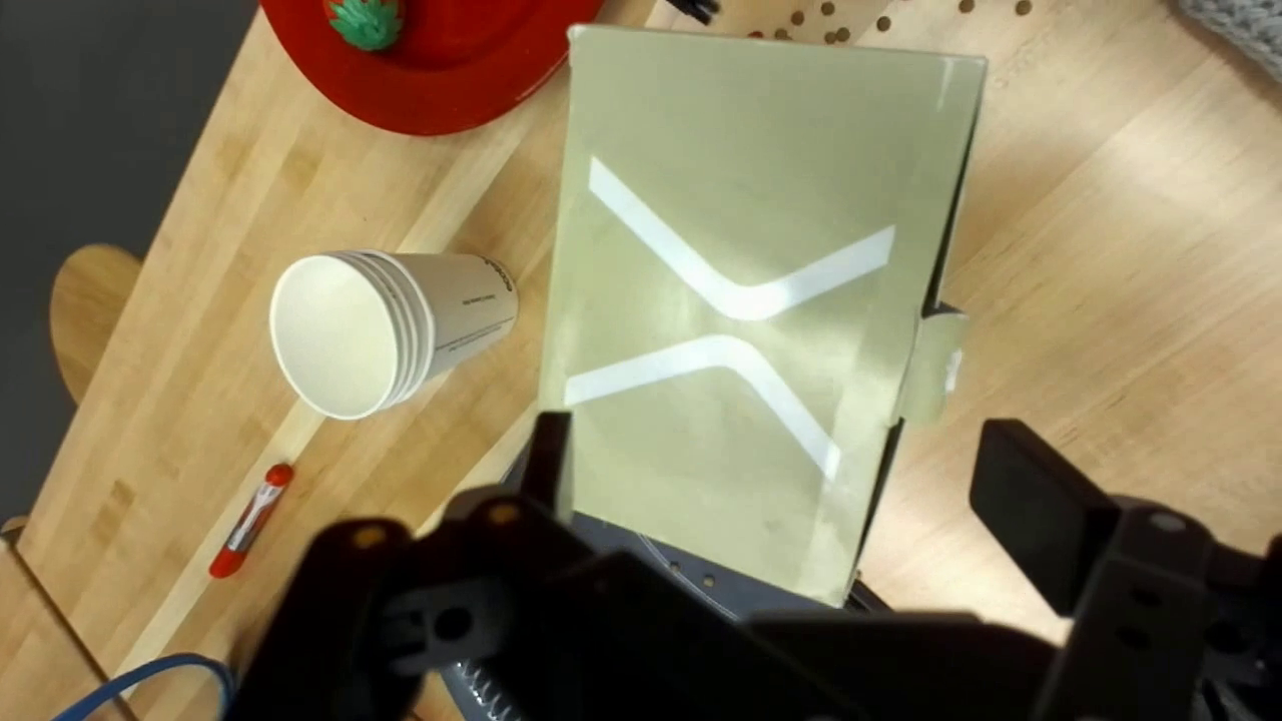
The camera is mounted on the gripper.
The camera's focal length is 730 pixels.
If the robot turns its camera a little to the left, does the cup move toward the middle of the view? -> yes
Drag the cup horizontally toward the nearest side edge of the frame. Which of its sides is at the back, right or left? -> right
